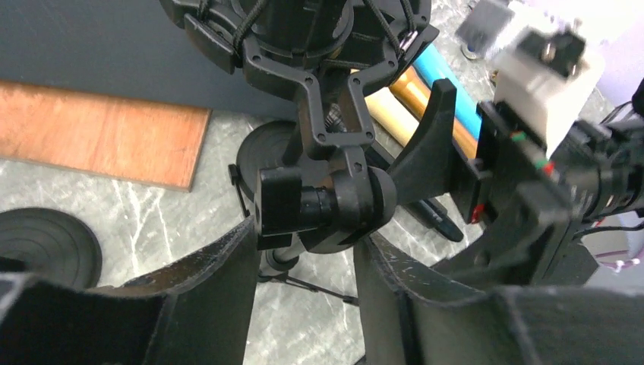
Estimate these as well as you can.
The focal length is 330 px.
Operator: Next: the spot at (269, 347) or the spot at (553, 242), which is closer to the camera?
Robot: the spot at (553, 242)
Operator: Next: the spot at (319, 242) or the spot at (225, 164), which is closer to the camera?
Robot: the spot at (319, 242)
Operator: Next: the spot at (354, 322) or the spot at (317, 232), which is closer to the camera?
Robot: the spot at (317, 232)
